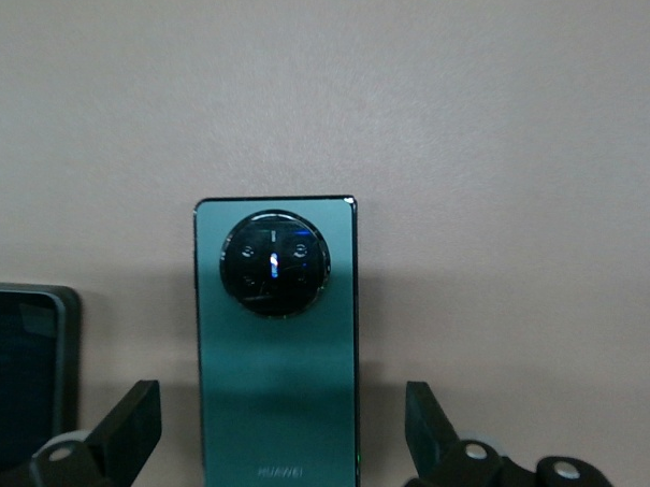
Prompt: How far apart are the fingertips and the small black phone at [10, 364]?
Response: About 12.1 cm.

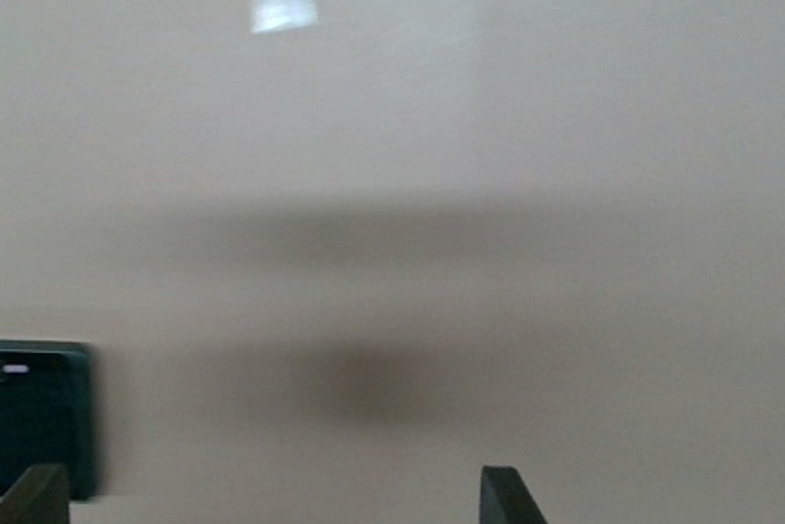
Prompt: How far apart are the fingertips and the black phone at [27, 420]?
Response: About 24.5 cm.

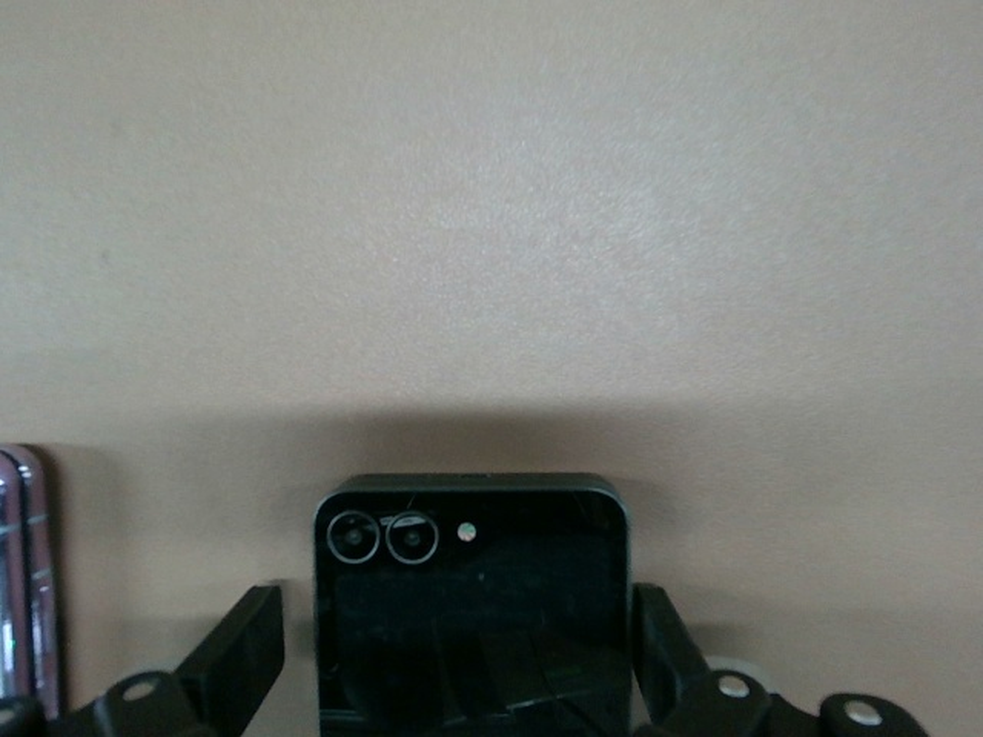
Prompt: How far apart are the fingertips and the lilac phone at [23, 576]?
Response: About 10.6 cm.

